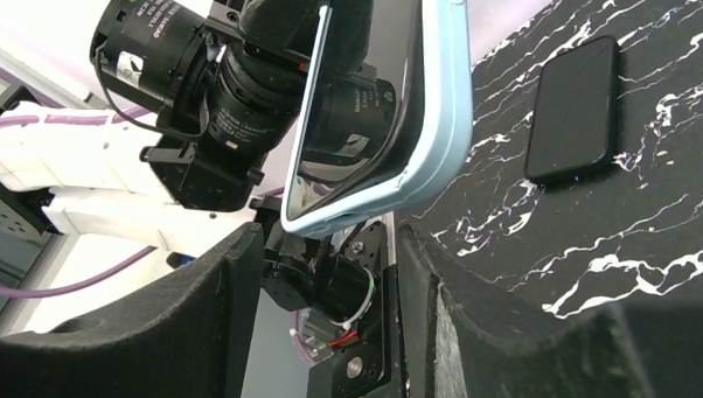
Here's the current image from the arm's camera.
### Tell me how far it is between the black flat slab at column 571, row 110 and the phone at column 384, row 110. Report lengths in centimetres.
38

### I want to know how far the phone at column 384, row 110 is from the camera. Report lengths in centimetres.
11

### Compared with the black flat slab at column 571, row 110, is the surface at column 412, row 127 closer to the camera?
yep

### In the actual world, the surface at column 412, row 127 is how far from the surface at column 23, row 184 (centimetres)?
44

### Of the surface at column 241, row 56 and the surface at column 604, row 255, which sits deeper in the scene?
surface at column 604, row 255

### camera to the surface at column 485, row 270 distance pls
Report lengths in centimetres.
43

### The surface at column 23, row 184 further away than the surface at column 333, row 49?
yep

